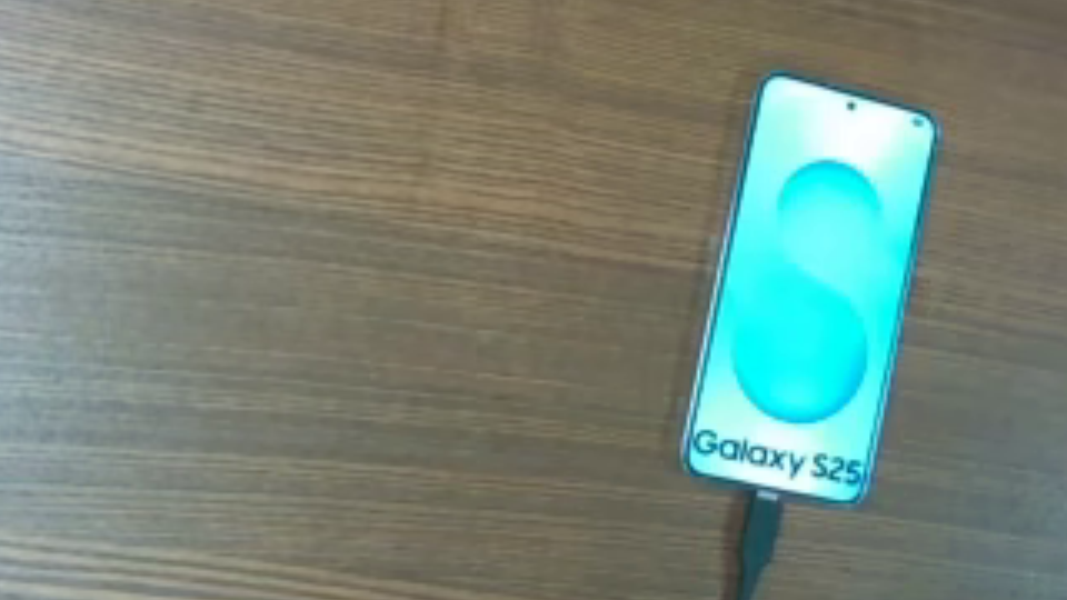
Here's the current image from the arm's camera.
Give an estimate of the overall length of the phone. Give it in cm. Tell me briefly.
Probably 14.3 centimeters.
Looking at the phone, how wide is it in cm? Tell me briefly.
7.0 centimeters
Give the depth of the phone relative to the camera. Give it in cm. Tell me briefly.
About 38.8 centimeters from the camera.
